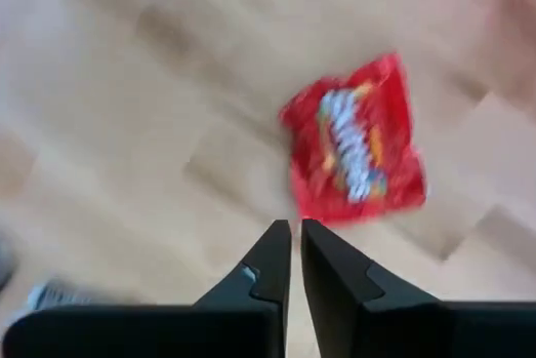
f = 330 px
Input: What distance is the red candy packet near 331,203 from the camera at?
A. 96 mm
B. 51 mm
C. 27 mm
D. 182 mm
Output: D.
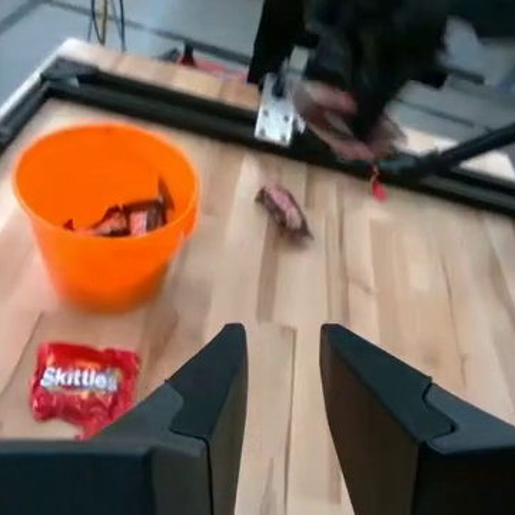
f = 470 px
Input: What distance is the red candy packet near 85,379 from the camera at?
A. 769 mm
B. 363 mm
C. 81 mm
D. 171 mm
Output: B.
